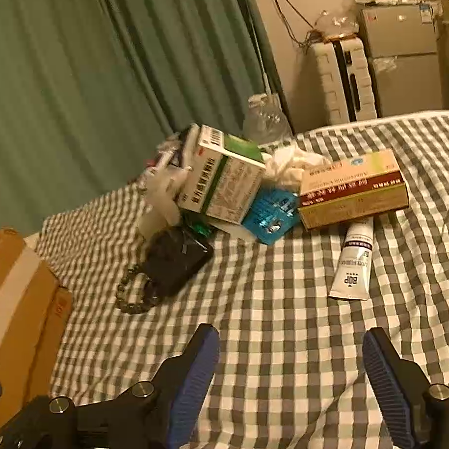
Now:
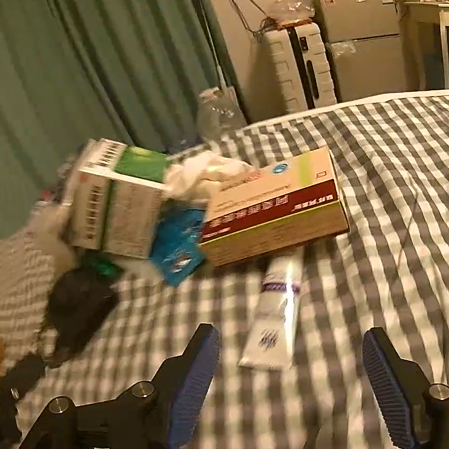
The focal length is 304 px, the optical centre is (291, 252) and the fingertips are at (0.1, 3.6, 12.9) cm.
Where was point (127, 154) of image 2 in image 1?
[228, 139]
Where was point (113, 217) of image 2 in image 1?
[219, 186]
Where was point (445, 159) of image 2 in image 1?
out of view
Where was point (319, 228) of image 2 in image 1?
[388, 204]
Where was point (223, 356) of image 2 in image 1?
[315, 292]
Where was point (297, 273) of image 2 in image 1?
[370, 235]
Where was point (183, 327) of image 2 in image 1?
[279, 271]
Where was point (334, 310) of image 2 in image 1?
[397, 262]
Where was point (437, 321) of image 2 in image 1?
out of view
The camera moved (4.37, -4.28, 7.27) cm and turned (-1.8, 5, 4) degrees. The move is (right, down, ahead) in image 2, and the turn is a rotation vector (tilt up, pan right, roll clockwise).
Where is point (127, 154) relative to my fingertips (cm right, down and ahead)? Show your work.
Match in image 1: (228, 139)
Lens distortion: too large to triangulate
Depth ≈ 24.1 cm
Right of the camera ≈ -15.2 cm
Down from the camera ≈ -9.1 cm
From the fingertips = (right, down, depth) − fingertips = (-15.2, -9.1, 24.1) − (0.1, 3.6, 12.9) = (-15.3, -12.7, 11.2) cm
Between the fingers? no
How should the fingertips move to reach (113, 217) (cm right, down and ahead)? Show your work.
Match in image 1: (219, 186)
Lens distortion: too large to triangulate
Depth ≈ 22.0 cm
Right of the camera ≈ -14.9 cm
Down from the camera ≈ -2.9 cm
From the fingertips = (right, down, depth) − fingertips = (-14.9, -2.9, 22.0) − (0.1, 3.6, 12.9) = (-15.0, -6.5, 9.1) cm
Between the fingers? no
